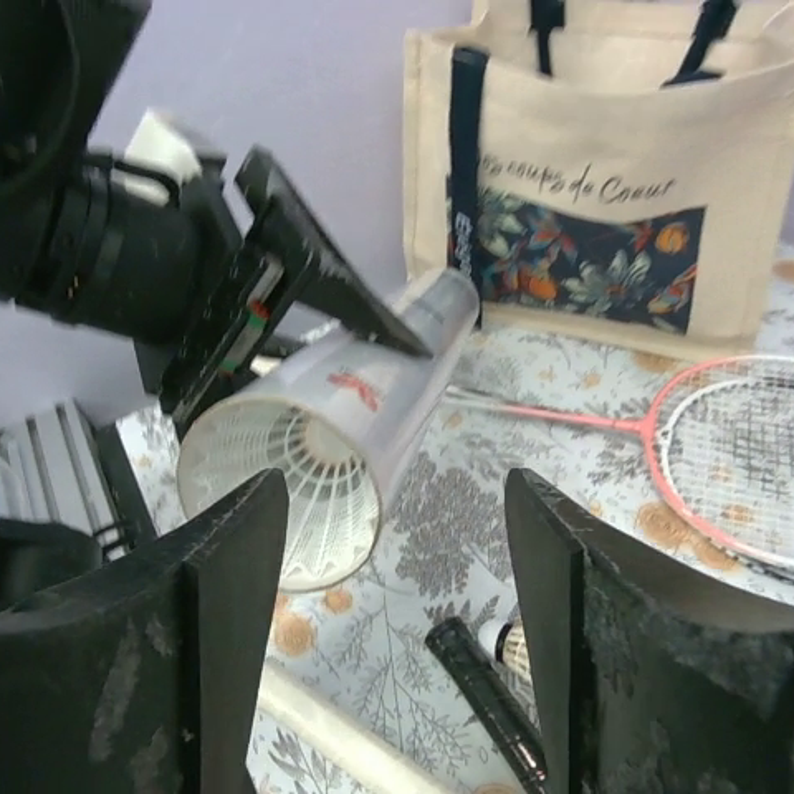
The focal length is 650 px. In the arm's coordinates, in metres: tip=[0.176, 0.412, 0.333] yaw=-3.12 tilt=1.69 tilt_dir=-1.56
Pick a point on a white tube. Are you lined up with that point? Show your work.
White tube: pixel (290, 703)
Where the gripper would land if lowered vertically: below the image
Offset right in the image ≈ -0.104 m
Offset up in the image ≈ 0.062 m
Image right, in the arm's axes = (cos(yaw), sin(yaw)) = (cos(-3.12), sin(-3.12)) = (-1.000, -0.022)
Image up, in the arm's axes = (-sin(yaw), cos(yaw)) = (0.022, -1.000)
Move = offset right × image right + offset up × image up = -0.104 × (-1.000, -0.022) + 0.062 × (0.022, -1.000) = (0.105, -0.060) m
New position = tip + move = (0.176, 0.412) + (0.105, -0.060) = (0.281, 0.352) m
Length of the move = √(0.105² + (-0.060)²) = 0.121 m
Lined up (within 0.02 m)? 0.121 ≥ 0.02, so no
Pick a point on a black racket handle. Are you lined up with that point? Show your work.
Black racket handle: pixel (449, 640)
Where the gripper would land if lowered vertically: below the image
Offset right in the image ≈ -0.009 m
Offset up in the image ≈ 0.104 m
Image right, in the arm's axes = (cos(yaw), sin(yaw)) = (cos(-3.12), sin(-3.12)) = (-1.000, -0.022)
Image up, in the arm's axes = (-sin(yaw), cos(yaw)) = (0.022, -1.000)
Move = offset right × image right + offset up × image up = -0.009 × (-1.000, -0.022) + 0.104 × (0.022, -1.000) = (0.011, -0.104) m
New position = tip + move = (0.176, 0.412) + (0.011, -0.104) = (0.187, 0.308) m
Length of the move = √(0.011² + (-0.104)²) = 0.105 m
Lined up (within 0.02 m)? 0.105 ≥ 0.02, so no
